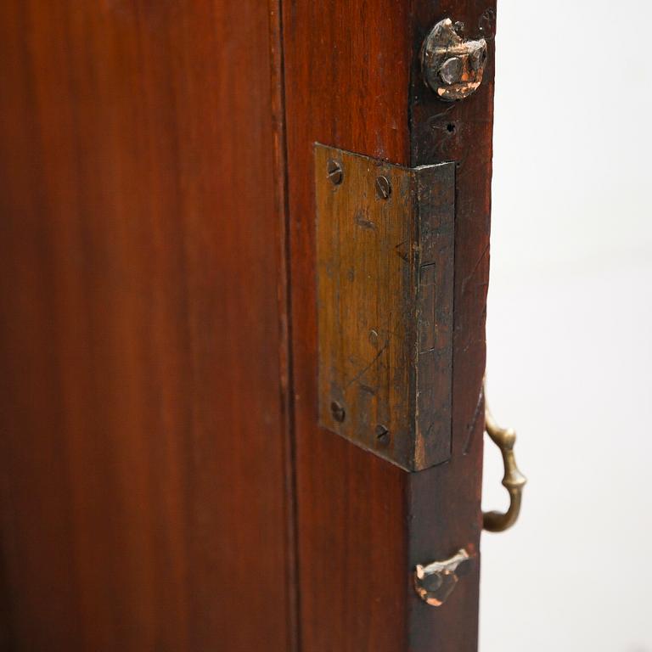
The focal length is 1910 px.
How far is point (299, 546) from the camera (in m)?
0.50
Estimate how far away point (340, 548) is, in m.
0.48
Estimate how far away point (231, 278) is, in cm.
49.2
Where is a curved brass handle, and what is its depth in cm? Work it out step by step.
Position in the image: (508, 478)
Endpoints: (487, 407), (507, 529)
Size in the image = √((507 − 487)² + (529 − 407)²) = 124 px
Physical size ≈ 3.2 cm
Distance from the camera = focal length × physical size / size in the image = 1910 × 3.2 / 124 = 49.3 cm
